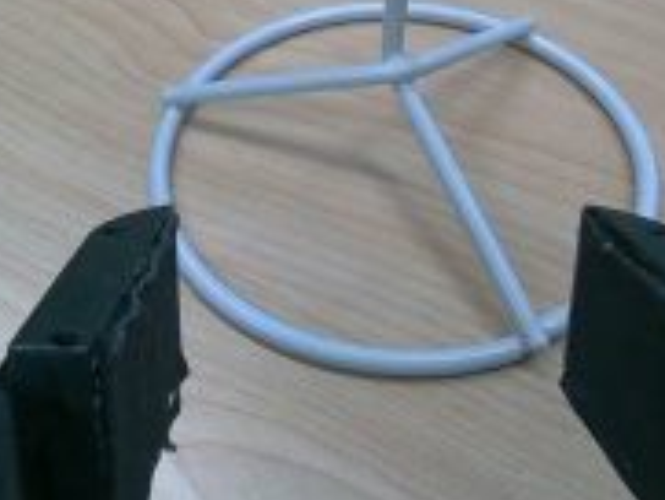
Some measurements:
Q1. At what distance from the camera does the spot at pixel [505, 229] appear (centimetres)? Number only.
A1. 20.7

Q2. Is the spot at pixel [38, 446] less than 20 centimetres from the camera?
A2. Yes.

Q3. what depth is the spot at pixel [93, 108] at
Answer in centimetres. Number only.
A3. 23.6

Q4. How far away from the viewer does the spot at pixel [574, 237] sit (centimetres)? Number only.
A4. 20.5

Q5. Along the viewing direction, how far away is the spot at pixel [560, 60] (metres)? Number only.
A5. 0.243

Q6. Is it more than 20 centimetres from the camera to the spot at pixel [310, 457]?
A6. No.

